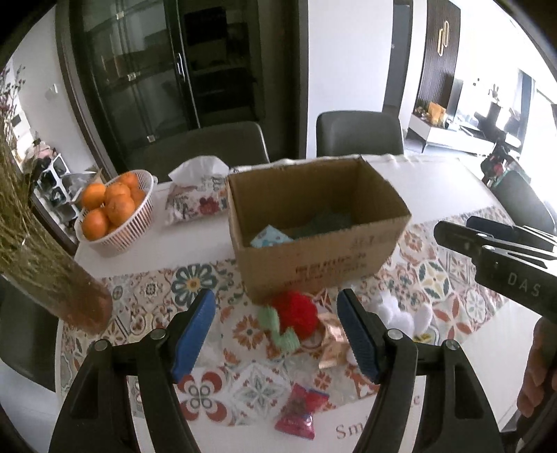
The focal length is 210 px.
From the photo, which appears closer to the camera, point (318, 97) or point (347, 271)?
point (347, 271)

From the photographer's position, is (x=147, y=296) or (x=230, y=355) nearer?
(x=230, y=355)

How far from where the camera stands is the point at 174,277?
1.227 ft

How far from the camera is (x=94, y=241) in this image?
342 millimetres

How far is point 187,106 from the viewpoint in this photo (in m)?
1.123

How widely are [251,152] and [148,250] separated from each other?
0.374m

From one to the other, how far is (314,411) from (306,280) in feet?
0.622

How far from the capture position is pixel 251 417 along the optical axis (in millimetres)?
226

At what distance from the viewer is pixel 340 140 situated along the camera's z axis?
2.031ft

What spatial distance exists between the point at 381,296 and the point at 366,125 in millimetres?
603

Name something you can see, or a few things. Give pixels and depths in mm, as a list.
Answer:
- red pompom (296, 314): 267 mm

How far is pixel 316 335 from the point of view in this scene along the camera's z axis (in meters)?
0.303

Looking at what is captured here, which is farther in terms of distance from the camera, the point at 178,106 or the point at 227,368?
the point at 178,106

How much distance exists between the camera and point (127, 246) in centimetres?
41.4

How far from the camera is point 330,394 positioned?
0.243 m

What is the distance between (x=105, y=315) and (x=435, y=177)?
38.21 inches

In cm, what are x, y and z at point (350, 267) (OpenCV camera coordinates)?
(10.8, 4.4, 29.8)

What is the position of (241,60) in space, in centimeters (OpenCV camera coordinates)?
(-23.3, -118.9, 106.6)
